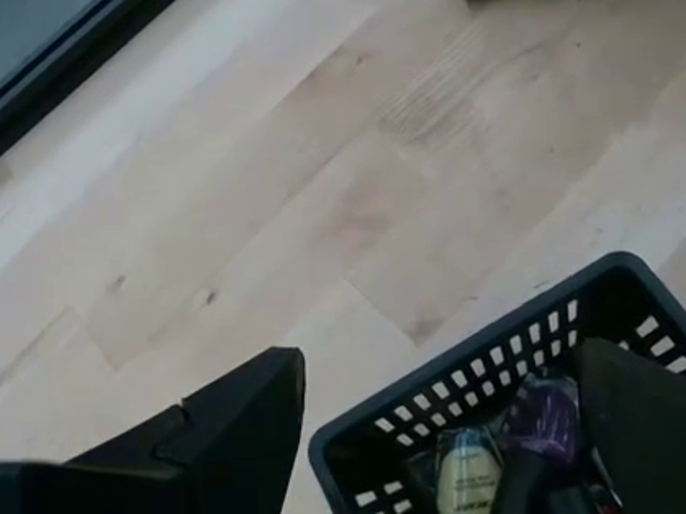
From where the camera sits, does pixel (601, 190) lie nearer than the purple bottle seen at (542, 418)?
no
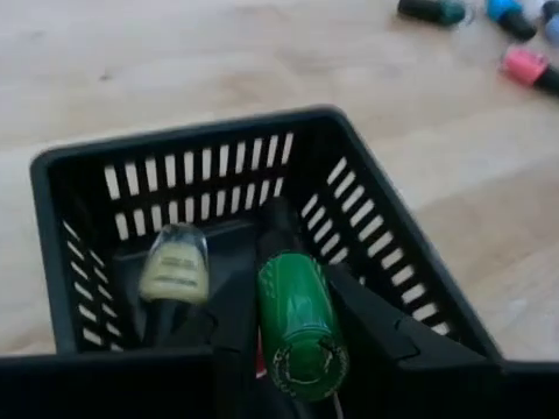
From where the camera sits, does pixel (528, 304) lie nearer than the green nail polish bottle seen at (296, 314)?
no
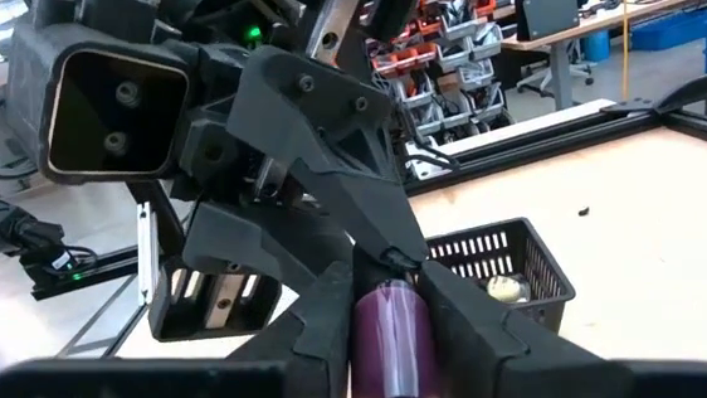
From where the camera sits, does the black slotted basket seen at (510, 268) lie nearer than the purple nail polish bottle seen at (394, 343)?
no
